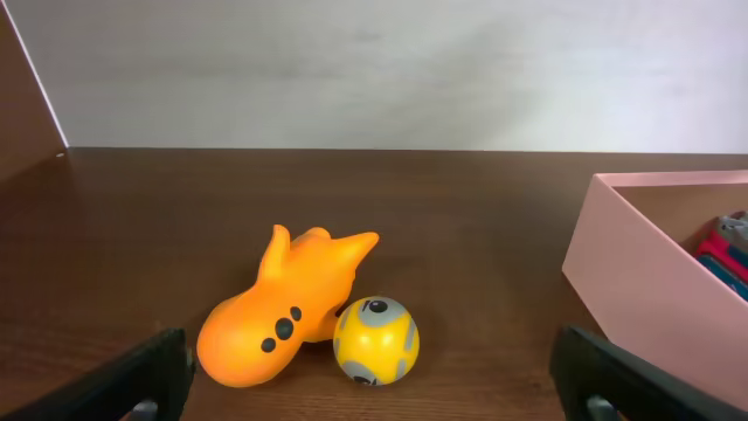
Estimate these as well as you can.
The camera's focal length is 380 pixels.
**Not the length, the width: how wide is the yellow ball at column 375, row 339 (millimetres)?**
56 mm

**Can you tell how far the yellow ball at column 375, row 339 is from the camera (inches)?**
9.2 in

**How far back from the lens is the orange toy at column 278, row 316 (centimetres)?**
24.9 cm

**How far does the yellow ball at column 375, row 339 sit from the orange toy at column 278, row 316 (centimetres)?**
6.6 cm

